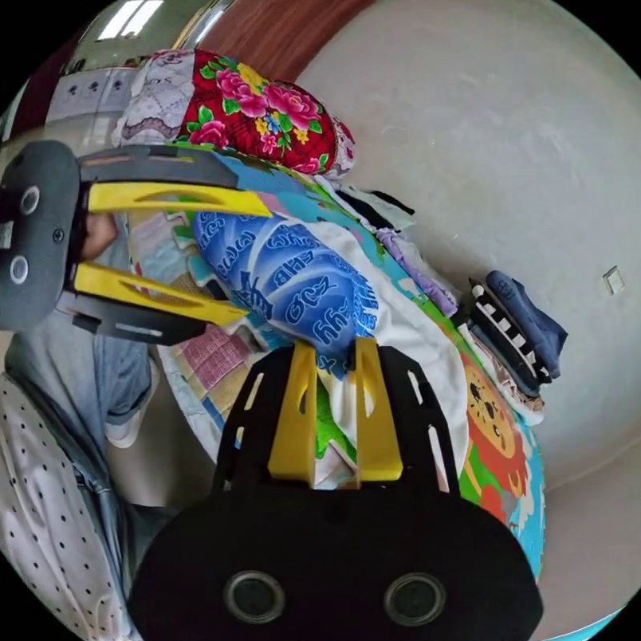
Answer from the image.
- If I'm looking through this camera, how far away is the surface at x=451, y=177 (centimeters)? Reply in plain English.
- From where the picture was taken, the surface at x=451, y=177 is about 96 centimeters away.
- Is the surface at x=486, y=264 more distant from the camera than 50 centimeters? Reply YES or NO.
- YES.
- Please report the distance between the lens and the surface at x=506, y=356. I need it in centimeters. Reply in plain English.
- The range from the camera to the surface at x=506, y=356 is 66 centimeters.
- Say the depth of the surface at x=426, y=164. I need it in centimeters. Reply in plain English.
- The z-distance from the camera to the surface at x=426, y=164 is 102 centimeters.
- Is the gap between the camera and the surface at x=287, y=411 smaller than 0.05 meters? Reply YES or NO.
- NO.
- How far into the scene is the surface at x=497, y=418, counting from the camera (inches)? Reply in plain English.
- The camera is separated from the surface at x=497, y=418 by 20 inches.
